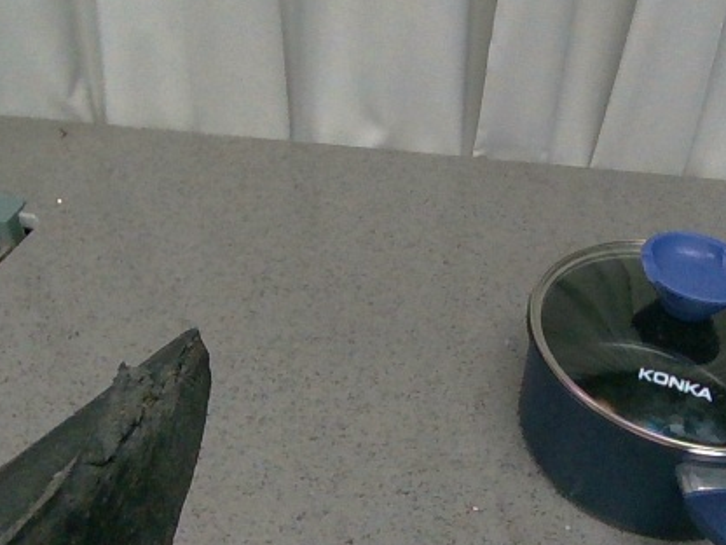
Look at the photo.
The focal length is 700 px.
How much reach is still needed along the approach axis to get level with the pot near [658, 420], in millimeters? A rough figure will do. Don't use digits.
One hundred sixty-nine millimetres.
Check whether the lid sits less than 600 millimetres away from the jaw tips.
Yes.
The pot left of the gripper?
No.
